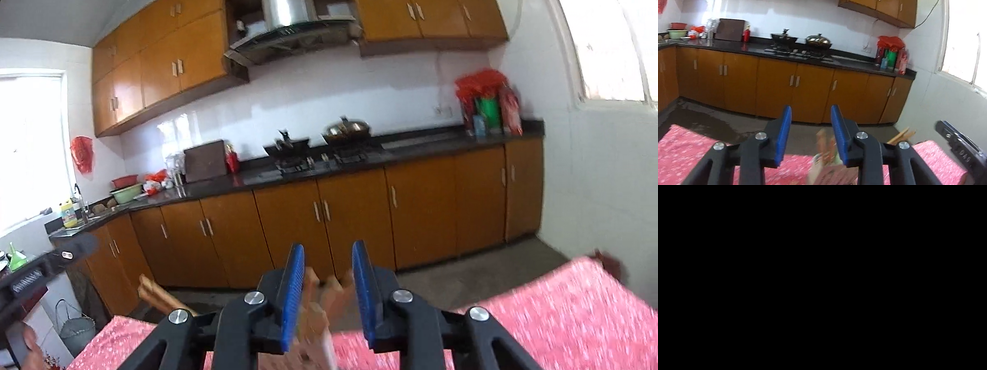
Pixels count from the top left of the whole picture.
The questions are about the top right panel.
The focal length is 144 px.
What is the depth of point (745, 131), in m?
1.24
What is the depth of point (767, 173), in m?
0.31
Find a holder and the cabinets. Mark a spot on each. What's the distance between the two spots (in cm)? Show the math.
Holder: pixel (831, 175), depth: about 25.9 cm
Cabinets: pixel (775, 85), depth: about 137.9 cm
Gap across the image: about 41.6 cm
Depth gap = 137.9 - 25.9 = 112.0 cm
Total distance = sqrt(gap across the image^2 + depth gap^2) = sqrt(41.6^2 + 112.0^2) = 119.5 cm
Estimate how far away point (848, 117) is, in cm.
159.9
